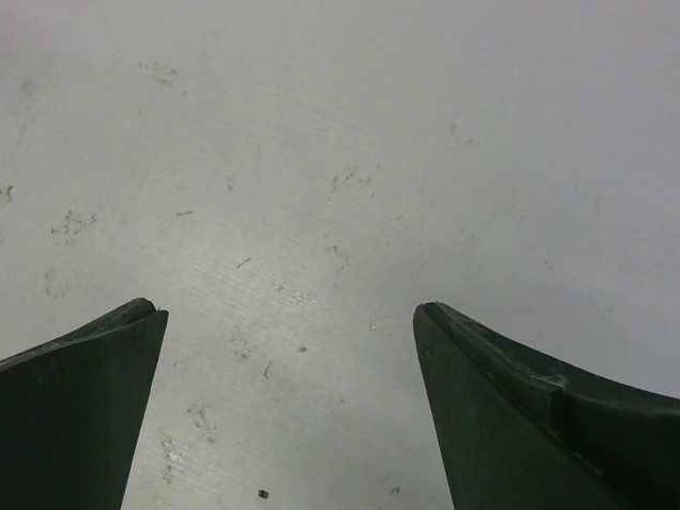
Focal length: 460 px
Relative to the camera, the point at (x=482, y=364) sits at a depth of 0.101 meters.
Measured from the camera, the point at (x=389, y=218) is 0.337 meters away.
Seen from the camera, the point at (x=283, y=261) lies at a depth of 0.331 meters.
